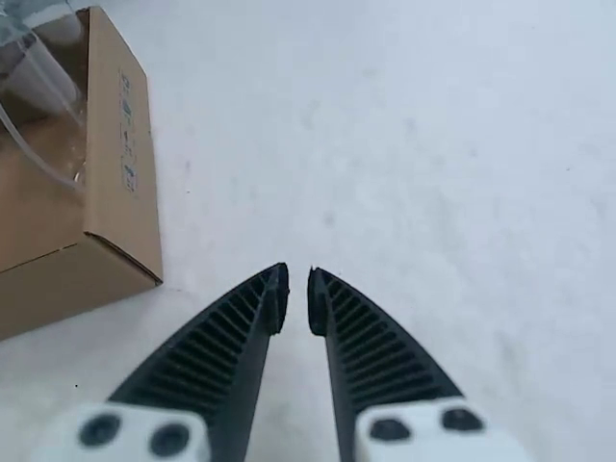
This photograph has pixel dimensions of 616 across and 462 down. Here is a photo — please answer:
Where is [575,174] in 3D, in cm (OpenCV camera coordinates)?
(12.5, -2.7, 21.1)

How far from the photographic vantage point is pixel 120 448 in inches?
2.83

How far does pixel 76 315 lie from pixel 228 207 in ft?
0.314

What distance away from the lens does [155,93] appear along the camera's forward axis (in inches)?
12.12

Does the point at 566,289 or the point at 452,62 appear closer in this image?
the point at 566,289

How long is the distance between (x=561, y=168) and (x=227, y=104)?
20.0 cm

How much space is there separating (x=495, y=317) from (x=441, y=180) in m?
0.075

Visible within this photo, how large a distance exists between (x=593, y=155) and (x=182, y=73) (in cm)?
26.4

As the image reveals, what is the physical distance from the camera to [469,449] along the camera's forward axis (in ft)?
0.244

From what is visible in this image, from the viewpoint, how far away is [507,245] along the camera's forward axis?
0.200 m

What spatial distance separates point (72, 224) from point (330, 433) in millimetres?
201

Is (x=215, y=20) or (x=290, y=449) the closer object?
(x=290, y=449)

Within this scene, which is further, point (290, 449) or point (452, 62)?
point (452, 62)

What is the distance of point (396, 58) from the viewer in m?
0.274

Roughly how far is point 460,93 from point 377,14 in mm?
94

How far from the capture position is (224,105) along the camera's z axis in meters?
0.287

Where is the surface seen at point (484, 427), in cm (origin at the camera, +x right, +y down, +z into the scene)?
(3.0, 3.5, 7.7)

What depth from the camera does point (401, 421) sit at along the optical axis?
78 millimetres

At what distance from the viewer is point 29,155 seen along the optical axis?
0.300 metres

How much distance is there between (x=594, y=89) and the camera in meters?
0.233

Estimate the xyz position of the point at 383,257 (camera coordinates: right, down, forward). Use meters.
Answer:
(0.033, 0.013, 0.209)
